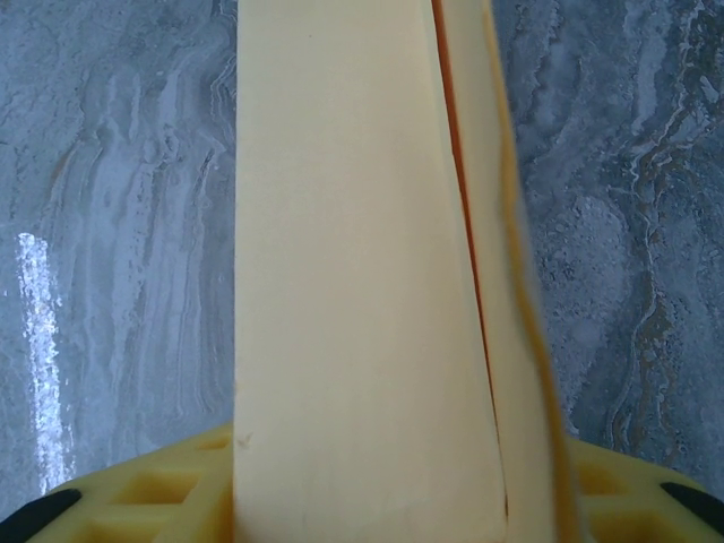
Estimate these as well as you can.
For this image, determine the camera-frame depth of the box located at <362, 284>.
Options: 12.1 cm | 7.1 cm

7.1 cm

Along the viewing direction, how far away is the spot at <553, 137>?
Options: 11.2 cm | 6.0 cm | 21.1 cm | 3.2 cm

21.1 cm

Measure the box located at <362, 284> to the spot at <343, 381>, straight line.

1.5 cm

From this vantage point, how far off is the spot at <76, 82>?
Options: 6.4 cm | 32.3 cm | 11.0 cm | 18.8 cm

18.8 cm

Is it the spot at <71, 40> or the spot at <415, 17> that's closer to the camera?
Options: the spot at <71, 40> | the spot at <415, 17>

the spot at <415, 17>

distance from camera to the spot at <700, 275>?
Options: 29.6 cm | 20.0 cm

20.0 cm

